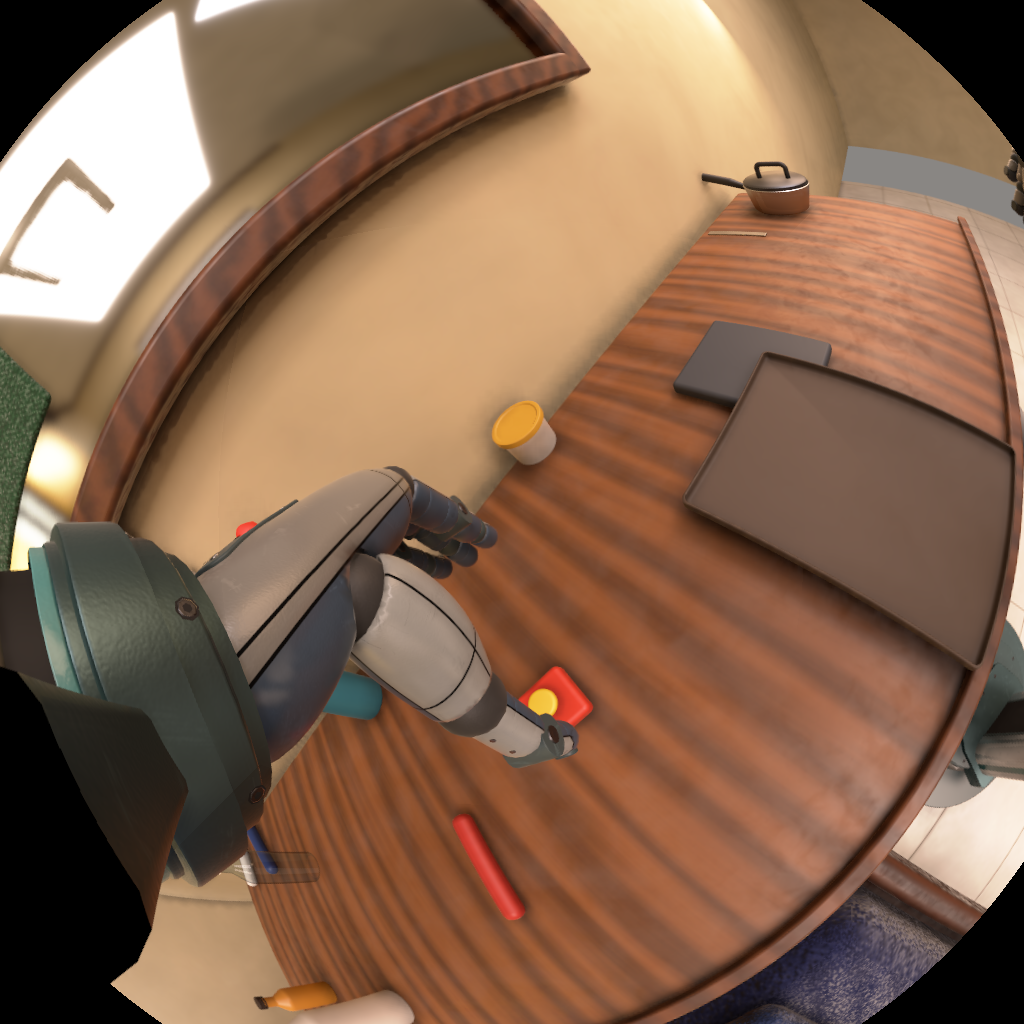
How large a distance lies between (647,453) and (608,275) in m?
0.35

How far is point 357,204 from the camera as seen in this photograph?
11.30 inches

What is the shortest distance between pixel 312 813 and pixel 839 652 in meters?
0.71

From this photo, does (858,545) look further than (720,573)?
No

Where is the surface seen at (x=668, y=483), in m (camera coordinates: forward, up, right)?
(0.365, 0.030, 0.163)

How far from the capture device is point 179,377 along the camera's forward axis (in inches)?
8.80

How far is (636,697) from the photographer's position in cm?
28.1

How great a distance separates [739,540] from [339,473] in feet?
1.43

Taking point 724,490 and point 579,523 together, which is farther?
point 579,523

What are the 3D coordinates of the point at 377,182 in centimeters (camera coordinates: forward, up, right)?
(28.4, 37.0, -15.1)

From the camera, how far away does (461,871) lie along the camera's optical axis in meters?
0.26

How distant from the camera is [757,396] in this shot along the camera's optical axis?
1.057 feet

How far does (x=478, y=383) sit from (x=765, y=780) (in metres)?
0.53

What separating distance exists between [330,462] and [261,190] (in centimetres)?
31.8

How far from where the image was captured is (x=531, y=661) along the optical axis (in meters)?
0.35

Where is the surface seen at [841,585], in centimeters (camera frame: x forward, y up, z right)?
(20.1, -5.5, 24.9)

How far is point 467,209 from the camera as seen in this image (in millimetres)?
357

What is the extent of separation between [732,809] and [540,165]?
0.76 meters

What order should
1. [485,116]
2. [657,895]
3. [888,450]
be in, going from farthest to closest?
[485,116] > [888,450] > [657,895]

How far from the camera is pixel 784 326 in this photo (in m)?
0.36

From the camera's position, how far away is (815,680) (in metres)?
0.20

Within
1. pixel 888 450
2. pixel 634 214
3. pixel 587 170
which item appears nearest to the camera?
pixel 888 450

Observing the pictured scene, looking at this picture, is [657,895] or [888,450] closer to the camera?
[657,895]
